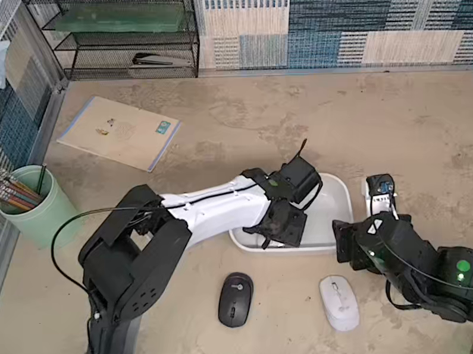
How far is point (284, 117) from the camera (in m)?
1.129
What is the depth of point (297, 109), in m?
1.157
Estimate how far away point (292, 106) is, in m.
1.164
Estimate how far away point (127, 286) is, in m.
0.490
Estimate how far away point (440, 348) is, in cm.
80.3
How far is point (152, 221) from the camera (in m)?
0.547
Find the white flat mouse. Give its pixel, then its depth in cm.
(339, 302), 82.2 cm
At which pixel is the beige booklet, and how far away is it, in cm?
(121, 132), 110.2 cm
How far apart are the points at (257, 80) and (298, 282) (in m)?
0.544
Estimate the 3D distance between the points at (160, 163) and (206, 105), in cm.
20.6
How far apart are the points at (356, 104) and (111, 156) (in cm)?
61.9
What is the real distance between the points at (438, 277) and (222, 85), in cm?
78.3
